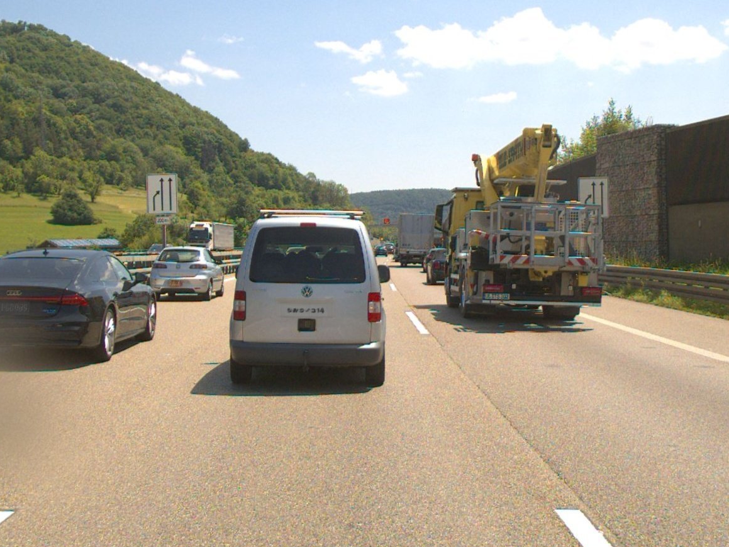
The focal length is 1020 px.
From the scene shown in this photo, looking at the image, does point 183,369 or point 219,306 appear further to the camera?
point 219,306

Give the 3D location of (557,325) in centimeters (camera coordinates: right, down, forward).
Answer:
(373, 96, 1961)

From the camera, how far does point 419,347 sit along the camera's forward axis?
50.9 ft

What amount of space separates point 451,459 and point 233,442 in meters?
1.84

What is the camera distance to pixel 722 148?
35.5 metres

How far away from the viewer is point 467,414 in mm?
9465

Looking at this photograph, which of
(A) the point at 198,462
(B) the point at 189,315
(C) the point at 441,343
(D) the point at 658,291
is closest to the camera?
(A) the point at 198,462

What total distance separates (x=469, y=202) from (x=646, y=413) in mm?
16474

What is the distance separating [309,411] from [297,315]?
4.50 feet

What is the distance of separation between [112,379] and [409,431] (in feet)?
14.9

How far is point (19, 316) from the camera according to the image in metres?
12.0

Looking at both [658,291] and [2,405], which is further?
[658,291]

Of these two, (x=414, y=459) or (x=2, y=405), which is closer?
(x=414, y=459)

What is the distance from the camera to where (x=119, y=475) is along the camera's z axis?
6.89m

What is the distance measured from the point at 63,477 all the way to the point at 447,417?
12.2 feet

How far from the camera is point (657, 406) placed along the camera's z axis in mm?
9927

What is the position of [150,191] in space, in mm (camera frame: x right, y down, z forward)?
(-8776, -3188, 41604)

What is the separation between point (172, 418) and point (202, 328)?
9.70 meters

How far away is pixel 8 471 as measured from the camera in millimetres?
6966

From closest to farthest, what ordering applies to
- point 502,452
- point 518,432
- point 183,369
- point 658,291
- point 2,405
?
point 502,452 → point 518,432 → point 2,405 → point 183,369 → point 658,291

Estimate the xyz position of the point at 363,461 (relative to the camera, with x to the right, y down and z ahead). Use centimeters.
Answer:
(-1, 129, 735)

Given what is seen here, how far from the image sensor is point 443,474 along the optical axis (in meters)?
6.91

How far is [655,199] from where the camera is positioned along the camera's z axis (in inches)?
1571
